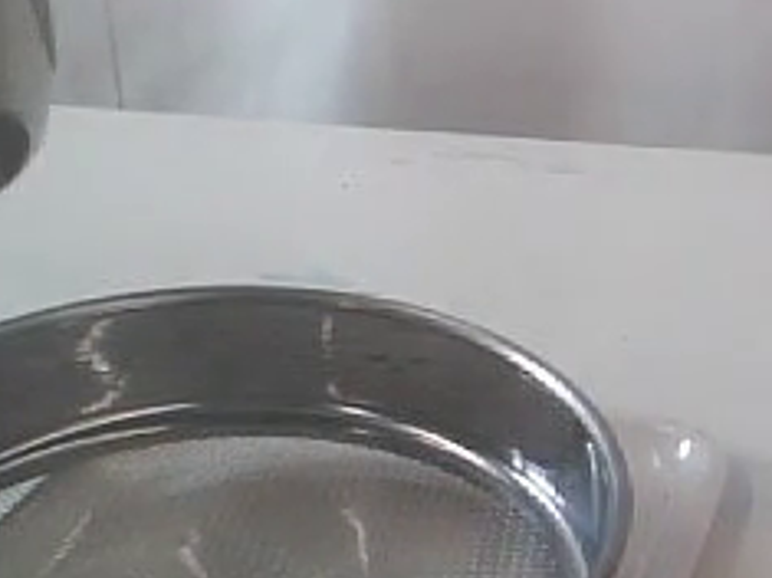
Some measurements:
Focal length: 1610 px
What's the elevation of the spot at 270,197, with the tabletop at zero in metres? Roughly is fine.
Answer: 0.00 m
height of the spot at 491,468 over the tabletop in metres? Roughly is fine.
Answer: 0.02 m
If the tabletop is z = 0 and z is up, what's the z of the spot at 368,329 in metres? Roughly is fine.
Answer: 0.05 m
